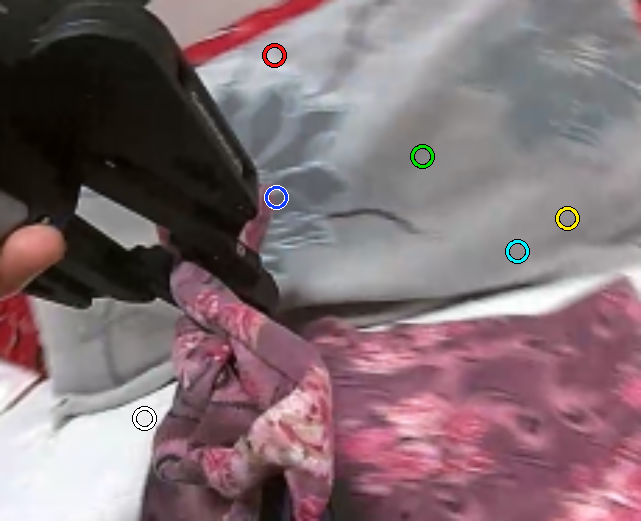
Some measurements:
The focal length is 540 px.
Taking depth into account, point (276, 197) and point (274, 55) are 0.118 m apart.
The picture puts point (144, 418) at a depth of 0.408 m.
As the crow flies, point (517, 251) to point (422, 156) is 0.092 m.
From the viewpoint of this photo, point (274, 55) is 0.408 m away.
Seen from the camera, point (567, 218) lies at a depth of 0.347 m.
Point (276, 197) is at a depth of 0.396 m.
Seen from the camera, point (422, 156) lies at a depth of 0.365 m.
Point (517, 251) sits 0.359 m from the camera.
